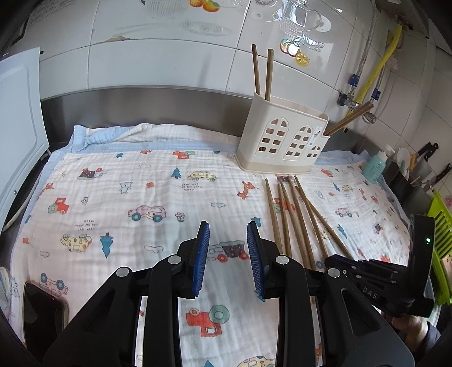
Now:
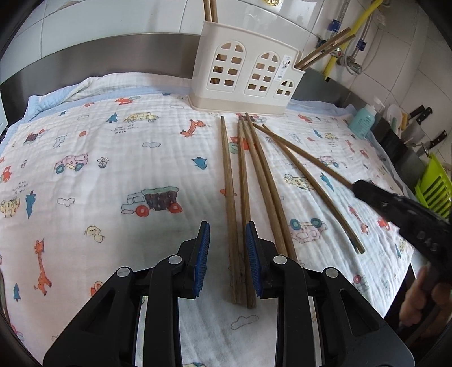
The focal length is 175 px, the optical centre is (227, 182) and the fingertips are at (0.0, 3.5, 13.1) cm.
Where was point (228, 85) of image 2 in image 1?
[272, 152]
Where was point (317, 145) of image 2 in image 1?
[336, 199]
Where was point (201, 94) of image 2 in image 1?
[250, 159]
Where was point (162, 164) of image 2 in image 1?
[229, 222]
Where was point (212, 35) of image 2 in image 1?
[264, 111]
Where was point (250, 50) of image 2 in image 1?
[292, 125]
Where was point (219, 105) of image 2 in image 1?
[263, 168]
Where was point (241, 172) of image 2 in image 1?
[284, 228]
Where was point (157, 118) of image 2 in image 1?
[216, 178]
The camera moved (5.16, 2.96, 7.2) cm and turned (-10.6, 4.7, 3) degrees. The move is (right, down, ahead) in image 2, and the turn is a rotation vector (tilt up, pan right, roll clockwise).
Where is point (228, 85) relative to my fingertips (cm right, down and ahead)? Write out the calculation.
Match in image 1: (272, 152)
Lens distortion: too large to triangulate
Depth: about 23.4 cm
Right of the camera: about 0.1 cm
Down from the camera: about -14.7 cm
From the fingertips = (right, down, depth) - fingertips = (0.1, -14.7, 23.4) - (0.0, 3.5, 13.1) = (0.1, -18.2, 10.3) cm
Between the fingers? no
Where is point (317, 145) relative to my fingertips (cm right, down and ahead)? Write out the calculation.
Match in image 1: (336, 199)
Lens distortion: too large to triangulate
Depth: about 28.6 cm
Right of the camera: about 16.4 cm
Down from the camera: about -6.8 cm
From the fingertips = (right, down, depth) - fingertips = (16.4, -6.8, 28.6) - (0.0, 3.5, 13.1) = (16.4, -10.3, 15.5) cm
Between the fingers? no
